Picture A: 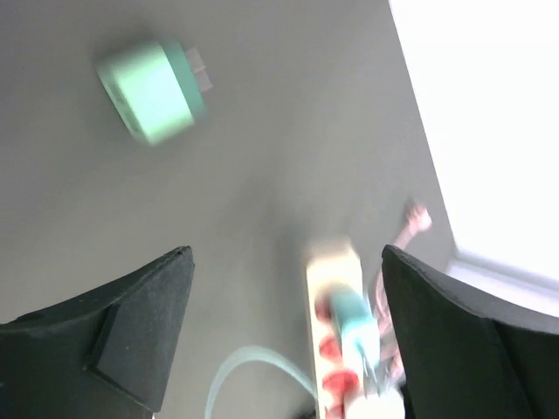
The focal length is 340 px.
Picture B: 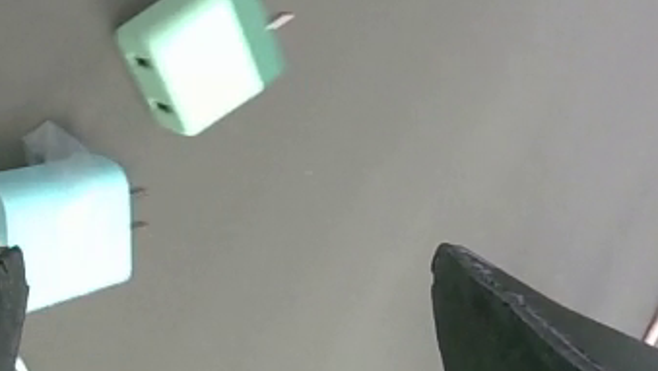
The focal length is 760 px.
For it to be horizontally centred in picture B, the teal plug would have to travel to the right.
